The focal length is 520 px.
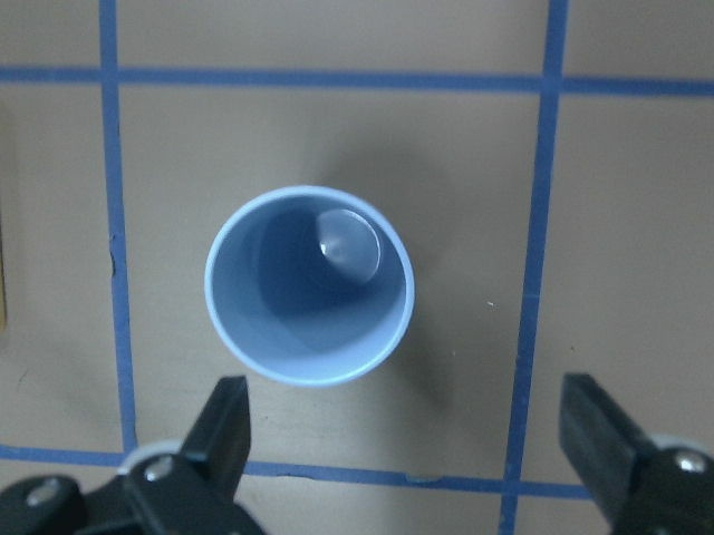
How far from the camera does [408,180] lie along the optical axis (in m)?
0.290

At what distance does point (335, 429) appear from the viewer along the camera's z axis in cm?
31.8

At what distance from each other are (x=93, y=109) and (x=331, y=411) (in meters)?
0.223

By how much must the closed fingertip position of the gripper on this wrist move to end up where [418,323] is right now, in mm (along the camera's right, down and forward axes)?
(19, -5, 144)

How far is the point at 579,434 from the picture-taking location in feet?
0.432

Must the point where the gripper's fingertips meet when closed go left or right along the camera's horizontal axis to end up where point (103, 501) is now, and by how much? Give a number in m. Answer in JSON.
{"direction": "left", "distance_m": 0.062}

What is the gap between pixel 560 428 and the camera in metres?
0.145

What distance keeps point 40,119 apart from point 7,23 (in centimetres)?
5.5

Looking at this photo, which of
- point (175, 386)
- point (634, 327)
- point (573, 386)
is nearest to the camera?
point (573, 386)

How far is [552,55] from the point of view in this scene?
27.3 cm

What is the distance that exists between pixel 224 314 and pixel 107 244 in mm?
151

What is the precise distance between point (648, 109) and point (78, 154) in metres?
0.316

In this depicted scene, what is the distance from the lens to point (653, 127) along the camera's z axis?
27.6cm

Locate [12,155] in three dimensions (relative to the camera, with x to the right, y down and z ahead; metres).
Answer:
(-0.206, -0.065, 0.304)

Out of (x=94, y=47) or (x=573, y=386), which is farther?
(x=94, y=47)

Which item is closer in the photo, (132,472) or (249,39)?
(132,472)

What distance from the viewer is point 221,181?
297mm

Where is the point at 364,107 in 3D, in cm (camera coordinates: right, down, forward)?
(-0.1, -8.6, 28.5)

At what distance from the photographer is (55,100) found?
296 millimetres

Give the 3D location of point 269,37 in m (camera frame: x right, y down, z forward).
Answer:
(-0.052, -0.124, 0.282)

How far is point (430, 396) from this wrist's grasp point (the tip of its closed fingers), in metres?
0.158

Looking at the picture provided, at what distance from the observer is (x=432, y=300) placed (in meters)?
0.300

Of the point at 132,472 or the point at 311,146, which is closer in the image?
the point at 132,472

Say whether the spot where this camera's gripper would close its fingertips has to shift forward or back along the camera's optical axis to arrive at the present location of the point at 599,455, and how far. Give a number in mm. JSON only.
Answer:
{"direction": "back", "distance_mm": 40}

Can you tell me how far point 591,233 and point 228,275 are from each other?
0.197m

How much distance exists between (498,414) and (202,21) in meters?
0.278

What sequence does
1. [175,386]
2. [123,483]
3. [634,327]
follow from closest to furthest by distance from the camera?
[123,483]
[634,327]
[175,386]
